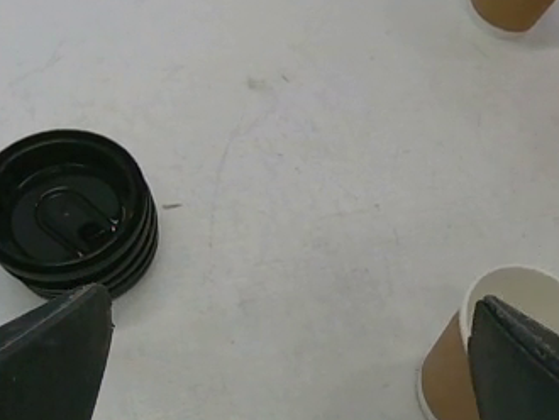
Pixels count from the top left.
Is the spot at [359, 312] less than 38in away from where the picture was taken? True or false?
true
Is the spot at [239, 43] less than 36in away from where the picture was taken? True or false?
true
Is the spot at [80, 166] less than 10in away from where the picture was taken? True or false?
false
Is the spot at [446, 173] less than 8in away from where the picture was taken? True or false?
false
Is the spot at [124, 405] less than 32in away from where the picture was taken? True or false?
true
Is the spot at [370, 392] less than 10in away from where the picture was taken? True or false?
false
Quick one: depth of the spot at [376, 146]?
20.1in
